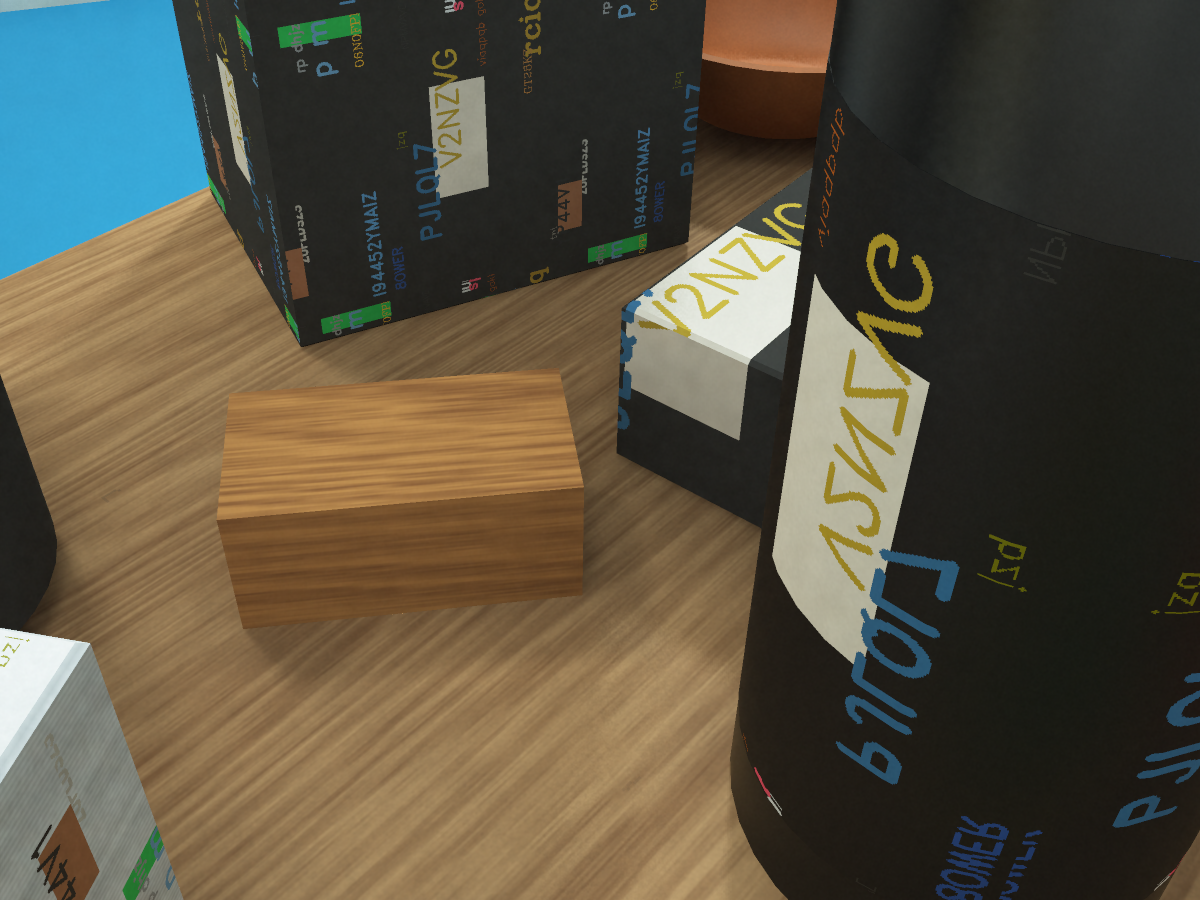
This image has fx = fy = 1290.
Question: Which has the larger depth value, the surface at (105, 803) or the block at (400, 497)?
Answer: the block at (400, 497)

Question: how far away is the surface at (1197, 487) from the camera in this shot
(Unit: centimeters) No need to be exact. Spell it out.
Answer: eleven centimetres

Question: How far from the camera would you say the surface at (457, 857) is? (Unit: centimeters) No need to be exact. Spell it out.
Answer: eighteen centimetres

